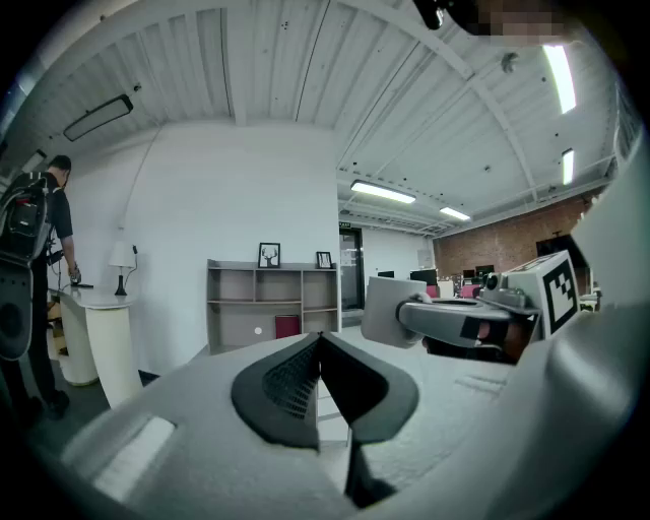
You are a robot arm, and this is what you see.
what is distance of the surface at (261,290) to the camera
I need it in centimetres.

Roughly 103.2cm

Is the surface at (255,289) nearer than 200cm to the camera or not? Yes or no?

Yes

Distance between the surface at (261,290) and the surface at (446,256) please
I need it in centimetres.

Roughly 534.8cm

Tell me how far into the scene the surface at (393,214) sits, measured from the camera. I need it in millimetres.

Roughly 3411mm

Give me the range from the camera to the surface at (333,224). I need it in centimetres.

Roughly 126.4cm

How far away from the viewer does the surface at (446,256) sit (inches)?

Roughly 162.7in

